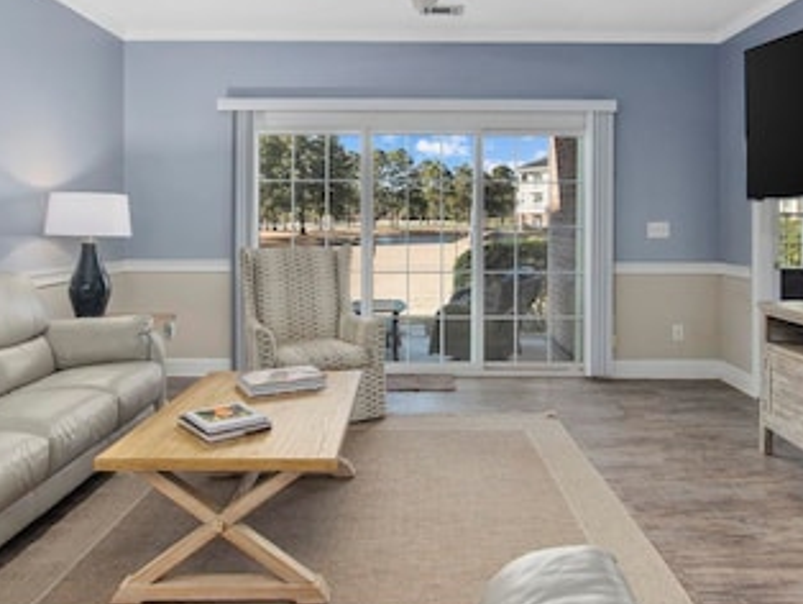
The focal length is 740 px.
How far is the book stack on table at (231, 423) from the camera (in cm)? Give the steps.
Edges: (186, 429), (266, 415)
Actual size ≈ 27.7 cm
Size in pixels = √((266 - 186)² + (429 - 415)²) = 81 px
Distance from the camera = focal length · actual size / size in pixels = 740 · 27.7 / 81 = 253.1 cm
